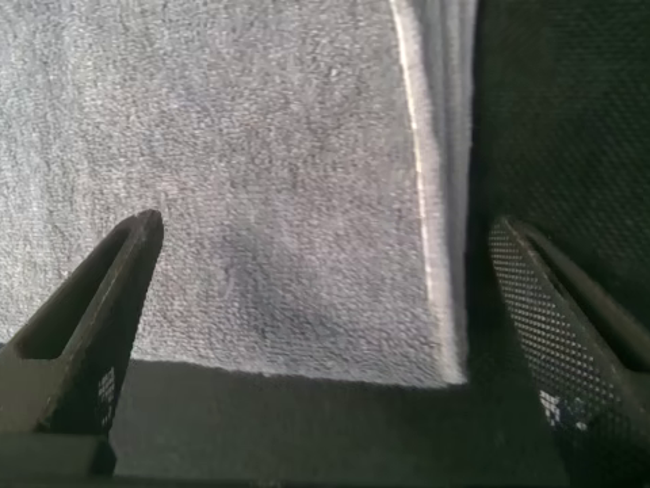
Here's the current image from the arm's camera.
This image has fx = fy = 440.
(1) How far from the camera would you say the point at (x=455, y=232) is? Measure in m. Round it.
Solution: Roughly 0.12 metres from the viewpoint.
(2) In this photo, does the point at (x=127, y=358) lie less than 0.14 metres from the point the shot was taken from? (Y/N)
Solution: Y.
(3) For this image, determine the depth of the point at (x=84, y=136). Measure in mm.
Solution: It's 159 millimetres away.
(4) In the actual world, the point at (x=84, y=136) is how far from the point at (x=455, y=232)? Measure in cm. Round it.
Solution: Around 14 centimetres, point to point.
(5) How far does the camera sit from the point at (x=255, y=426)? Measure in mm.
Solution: Roughly 168 millimetres.
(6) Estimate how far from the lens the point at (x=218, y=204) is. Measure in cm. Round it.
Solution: Depth: 14 centimetres.
